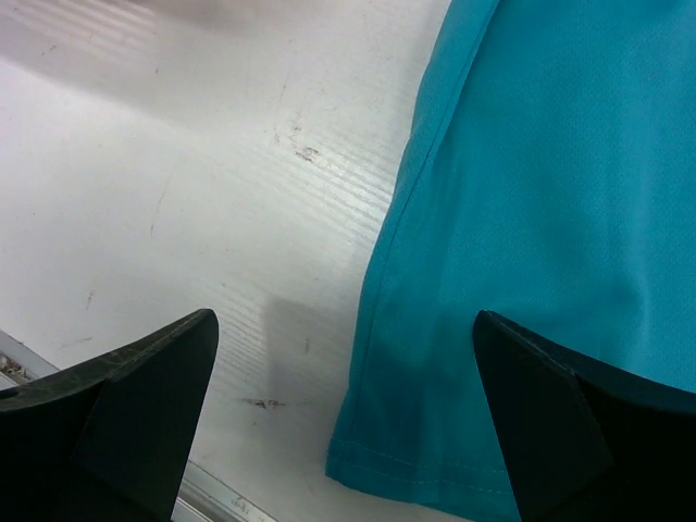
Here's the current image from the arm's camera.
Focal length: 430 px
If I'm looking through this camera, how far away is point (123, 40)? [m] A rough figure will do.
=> Approximately 0.20 m
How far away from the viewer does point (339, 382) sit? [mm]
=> Approximately 171 mm
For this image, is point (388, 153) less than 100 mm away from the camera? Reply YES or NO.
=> NO
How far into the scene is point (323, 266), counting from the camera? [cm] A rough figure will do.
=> Approximately 18 cm
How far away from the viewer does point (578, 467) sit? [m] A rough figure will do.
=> Approximately 0.08 m
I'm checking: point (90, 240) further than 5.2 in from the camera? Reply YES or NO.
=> YES
